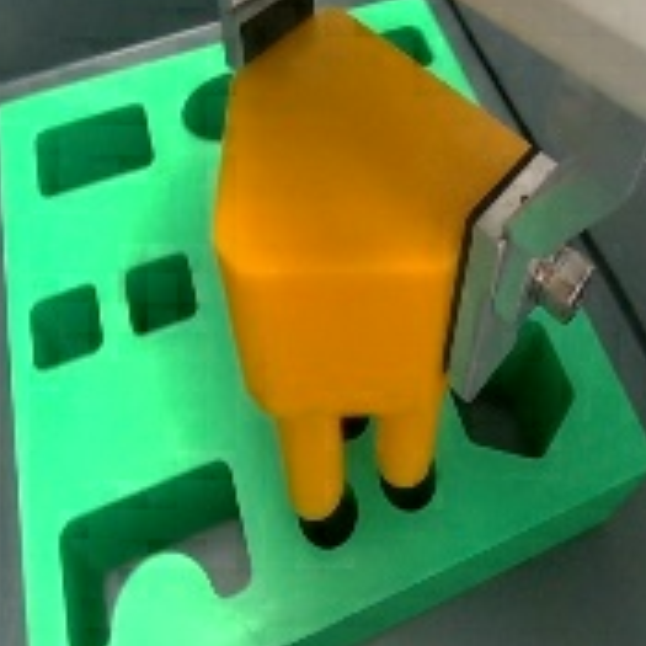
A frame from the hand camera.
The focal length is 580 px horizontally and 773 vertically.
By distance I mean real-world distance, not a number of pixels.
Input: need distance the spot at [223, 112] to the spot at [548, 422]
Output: 203 mm
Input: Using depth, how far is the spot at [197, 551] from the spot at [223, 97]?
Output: 175 mm
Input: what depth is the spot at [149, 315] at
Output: 269 mm
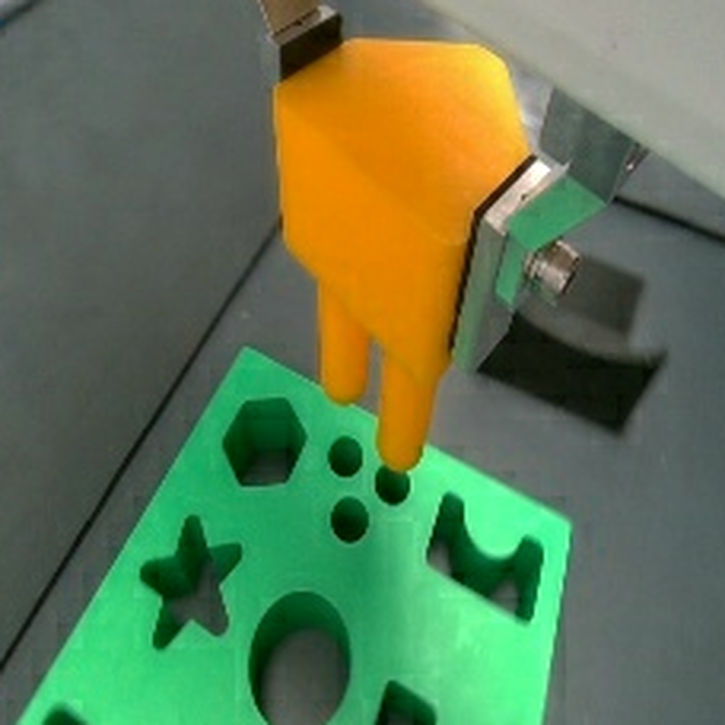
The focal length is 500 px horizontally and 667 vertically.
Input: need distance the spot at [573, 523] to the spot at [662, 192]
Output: 323 mm
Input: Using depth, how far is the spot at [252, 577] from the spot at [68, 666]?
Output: 96 mm
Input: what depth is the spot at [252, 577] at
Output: 275 mm
